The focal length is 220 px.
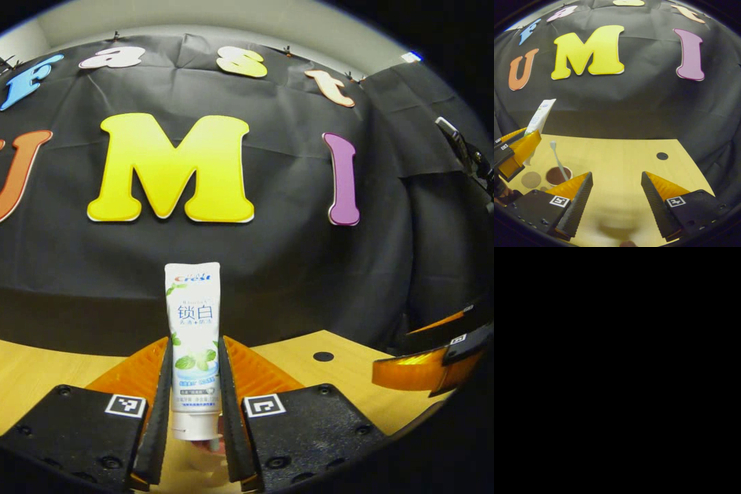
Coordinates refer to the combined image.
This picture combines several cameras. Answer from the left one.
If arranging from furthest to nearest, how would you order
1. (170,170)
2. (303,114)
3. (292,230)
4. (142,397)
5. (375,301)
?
(375,301) → (303,114) → (292,230) → (170,170) → (142,397)

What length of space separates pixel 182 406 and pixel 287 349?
1.264 ft

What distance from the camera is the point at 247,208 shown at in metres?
0.42

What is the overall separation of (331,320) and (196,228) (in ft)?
1.49

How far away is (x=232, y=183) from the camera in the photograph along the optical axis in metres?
0.41

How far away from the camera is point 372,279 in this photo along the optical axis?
63.0 centimetres

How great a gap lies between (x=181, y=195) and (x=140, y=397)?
376 millimetres

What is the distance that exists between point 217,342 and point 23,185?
48.1 centimetres

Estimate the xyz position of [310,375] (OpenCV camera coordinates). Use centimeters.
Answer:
(13.2, 26.1, 32.2)

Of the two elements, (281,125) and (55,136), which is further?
(281,125)

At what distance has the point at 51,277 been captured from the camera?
24.9cm

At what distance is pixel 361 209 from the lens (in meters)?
0.57

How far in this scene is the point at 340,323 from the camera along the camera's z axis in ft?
1.85

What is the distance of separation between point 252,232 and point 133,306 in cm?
26.4

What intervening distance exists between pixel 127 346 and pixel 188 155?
430mm

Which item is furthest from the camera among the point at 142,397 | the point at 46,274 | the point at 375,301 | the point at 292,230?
the point at 375,301

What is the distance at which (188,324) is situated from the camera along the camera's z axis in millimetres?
125

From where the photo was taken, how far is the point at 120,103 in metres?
0.33

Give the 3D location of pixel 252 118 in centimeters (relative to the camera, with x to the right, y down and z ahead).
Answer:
(3.1, -35.4, 44.9)

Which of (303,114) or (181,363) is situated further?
(303,114)

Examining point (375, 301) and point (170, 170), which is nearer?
point (170, 170)

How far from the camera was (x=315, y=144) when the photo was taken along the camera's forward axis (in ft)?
1.68

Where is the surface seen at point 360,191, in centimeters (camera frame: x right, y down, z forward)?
(35.1, -18.5, 56.8)
